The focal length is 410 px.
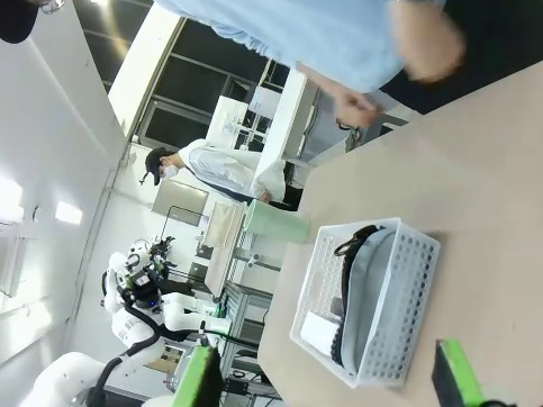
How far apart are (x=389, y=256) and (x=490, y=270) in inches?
4.91

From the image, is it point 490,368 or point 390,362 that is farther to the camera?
point 390,362

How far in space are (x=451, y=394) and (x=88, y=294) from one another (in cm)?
539.7

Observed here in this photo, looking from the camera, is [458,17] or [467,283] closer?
[467,283]

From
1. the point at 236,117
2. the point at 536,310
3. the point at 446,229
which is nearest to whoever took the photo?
the point at 536,310

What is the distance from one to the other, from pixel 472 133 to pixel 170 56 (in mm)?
4953

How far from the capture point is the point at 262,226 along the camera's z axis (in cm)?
102.0

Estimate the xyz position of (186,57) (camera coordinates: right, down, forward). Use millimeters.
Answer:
(-1089, -1841, 4907)

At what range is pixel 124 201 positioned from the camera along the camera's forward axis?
503.0 cm

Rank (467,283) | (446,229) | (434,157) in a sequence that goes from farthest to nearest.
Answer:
(434,157) → (446,229) → (467,283)

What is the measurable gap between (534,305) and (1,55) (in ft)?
10.814

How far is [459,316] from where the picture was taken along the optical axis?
44.7 cm

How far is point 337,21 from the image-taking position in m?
0.580

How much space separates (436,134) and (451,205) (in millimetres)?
170

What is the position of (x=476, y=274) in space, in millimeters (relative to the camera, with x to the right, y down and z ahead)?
(241, 82, 439)

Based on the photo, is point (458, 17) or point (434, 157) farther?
point (434, 157)

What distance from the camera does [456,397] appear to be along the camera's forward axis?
0.356 ft

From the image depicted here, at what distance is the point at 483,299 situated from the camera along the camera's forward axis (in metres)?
0.410

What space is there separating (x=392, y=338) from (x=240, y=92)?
15.864 feet

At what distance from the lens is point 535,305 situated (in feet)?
1.066

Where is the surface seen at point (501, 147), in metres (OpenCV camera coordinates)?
(0.287, -0.074, 0.456)

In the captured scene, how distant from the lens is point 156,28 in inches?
186.39

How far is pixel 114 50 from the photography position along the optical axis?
4.690 m
